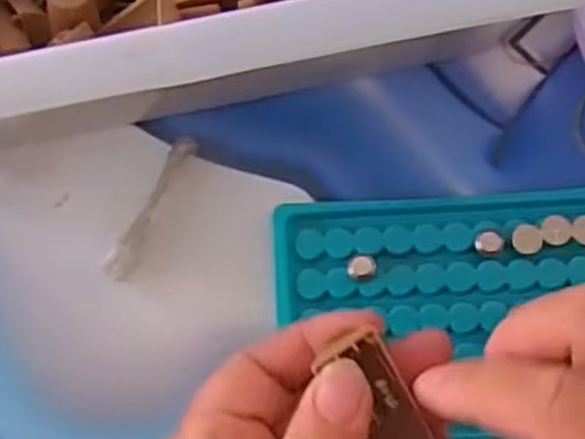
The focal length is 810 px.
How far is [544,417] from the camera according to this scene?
18.7 centimetres

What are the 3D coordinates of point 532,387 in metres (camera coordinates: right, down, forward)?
(0.057, 0.040, 0.191)

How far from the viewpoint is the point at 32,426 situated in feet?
1.049

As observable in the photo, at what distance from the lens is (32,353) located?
0.323 m

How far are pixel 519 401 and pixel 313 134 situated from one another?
0.553 ft

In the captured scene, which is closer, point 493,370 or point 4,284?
point 493,370

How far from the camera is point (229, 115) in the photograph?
33.5 cm

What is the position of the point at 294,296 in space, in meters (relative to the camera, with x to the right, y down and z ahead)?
(0.001, 0.030, 0.318)

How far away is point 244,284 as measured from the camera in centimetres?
32.4

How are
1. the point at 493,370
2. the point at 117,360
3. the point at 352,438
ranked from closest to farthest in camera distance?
1. the point at 493,370
2. the point at 352,438
3. the point at 117,360

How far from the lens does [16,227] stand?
333mm

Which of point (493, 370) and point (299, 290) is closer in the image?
point (493, 370)

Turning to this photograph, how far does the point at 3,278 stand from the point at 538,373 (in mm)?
224

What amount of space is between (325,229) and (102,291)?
0.091 m

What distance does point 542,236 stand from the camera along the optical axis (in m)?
0.310

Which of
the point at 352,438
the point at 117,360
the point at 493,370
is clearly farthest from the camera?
the point at 117,360

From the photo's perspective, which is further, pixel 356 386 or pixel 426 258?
pixel 426 258

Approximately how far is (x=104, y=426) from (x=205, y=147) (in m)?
0.117

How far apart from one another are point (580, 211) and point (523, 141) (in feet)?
0.119

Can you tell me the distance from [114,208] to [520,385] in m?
0.191

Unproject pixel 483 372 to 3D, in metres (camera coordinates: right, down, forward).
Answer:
(0.048, 0.038, 0.202)

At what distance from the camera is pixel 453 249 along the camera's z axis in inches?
12.45

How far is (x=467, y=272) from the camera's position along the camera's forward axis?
1.034 ft
